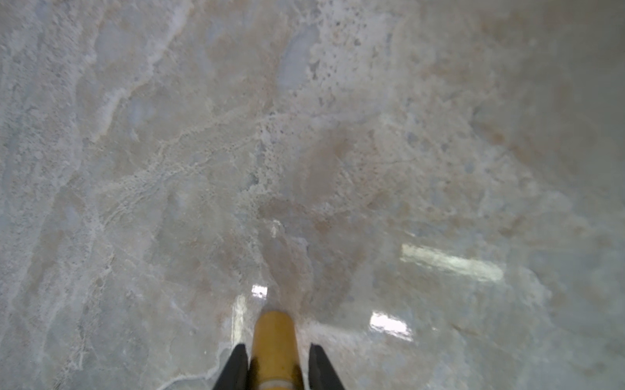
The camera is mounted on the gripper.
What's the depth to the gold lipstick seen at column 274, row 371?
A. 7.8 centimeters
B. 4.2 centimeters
A. 7.8 centimeters
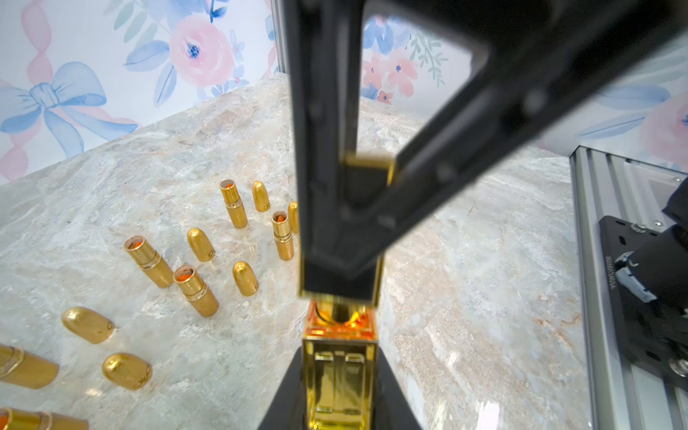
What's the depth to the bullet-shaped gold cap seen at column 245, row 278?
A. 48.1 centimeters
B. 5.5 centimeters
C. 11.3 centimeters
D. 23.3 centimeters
D. 23.3 centimeters
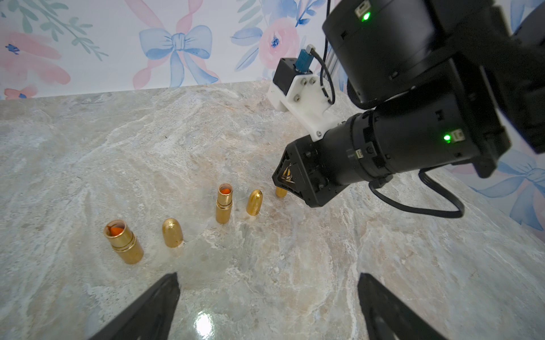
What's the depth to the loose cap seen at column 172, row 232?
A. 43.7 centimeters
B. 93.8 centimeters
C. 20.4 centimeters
C. 20.4 centimeters
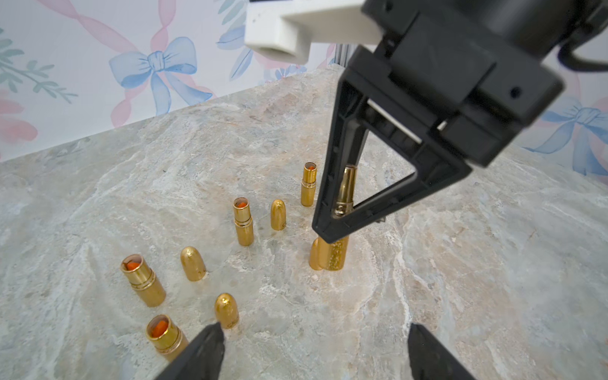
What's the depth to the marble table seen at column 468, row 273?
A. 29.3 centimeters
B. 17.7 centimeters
A. 29.3 centimeters
